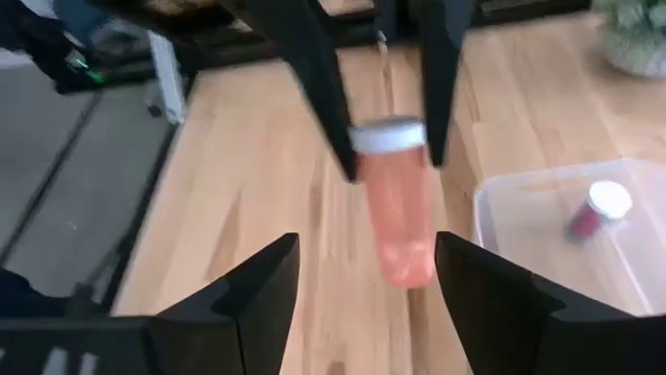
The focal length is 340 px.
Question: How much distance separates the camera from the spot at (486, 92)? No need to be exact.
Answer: 0.41 metres

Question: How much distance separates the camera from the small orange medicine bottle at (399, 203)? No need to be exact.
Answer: 0.12 metres

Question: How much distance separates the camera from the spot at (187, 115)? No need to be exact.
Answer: 0.50 metres

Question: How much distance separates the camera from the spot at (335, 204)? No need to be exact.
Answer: 0.37 metres

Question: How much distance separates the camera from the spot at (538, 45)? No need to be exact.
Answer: 0.44 metres

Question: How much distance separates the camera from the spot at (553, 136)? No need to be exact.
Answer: 0.36 metres

